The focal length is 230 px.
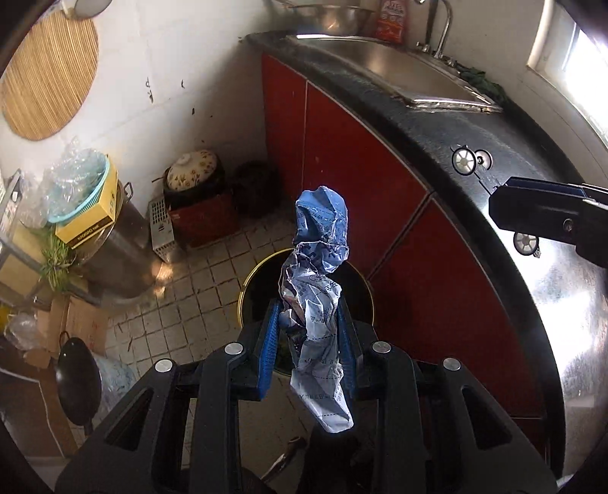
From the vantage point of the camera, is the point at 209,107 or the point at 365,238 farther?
the point at 209,107

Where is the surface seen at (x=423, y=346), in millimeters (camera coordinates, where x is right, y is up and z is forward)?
(251, -212, 419)

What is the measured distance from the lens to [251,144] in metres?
0.99

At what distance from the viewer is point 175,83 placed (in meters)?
0.59

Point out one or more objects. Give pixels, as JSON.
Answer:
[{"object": "wok", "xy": [78, 376]}, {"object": "black countertop", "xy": [494, 125]}]

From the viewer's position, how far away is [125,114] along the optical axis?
567mm

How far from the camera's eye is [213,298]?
0.90 m

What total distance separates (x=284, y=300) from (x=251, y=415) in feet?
2.77

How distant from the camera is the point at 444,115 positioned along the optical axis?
0.895 ft

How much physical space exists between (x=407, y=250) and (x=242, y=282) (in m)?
0.73

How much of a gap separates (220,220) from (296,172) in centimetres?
39.1

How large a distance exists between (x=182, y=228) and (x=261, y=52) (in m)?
0.77

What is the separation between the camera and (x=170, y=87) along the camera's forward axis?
591mm

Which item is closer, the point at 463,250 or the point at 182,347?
the point at 463,250

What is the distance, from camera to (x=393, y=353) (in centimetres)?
7.2

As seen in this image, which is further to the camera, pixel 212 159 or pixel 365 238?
pixel 212 159

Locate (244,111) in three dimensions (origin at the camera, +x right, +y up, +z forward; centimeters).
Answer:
(-25.2, 56.1, 83.6)

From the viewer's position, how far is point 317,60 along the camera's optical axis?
0.35 m
